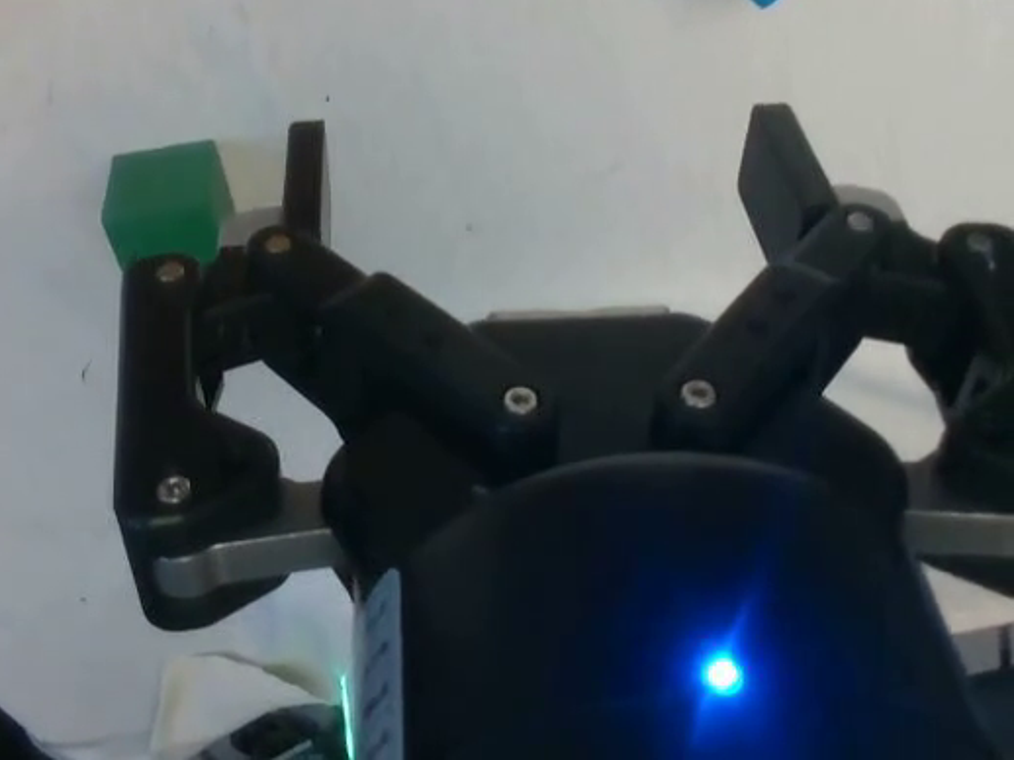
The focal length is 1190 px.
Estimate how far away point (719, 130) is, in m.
0.569
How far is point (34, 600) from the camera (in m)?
0.785
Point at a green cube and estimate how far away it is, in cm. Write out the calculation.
Location: (167, 196)
Edges: (103, 209), (230, 199)
Span in the image = sqrt((230 - 103)^2 + (209 - 199)^2) = 127 px
Real span: about 5.9 cm
Distance from the camera = focal length * real span / span in the image = 1190 * 5.9 / 127 = 55.3 cm
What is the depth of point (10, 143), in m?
0.551
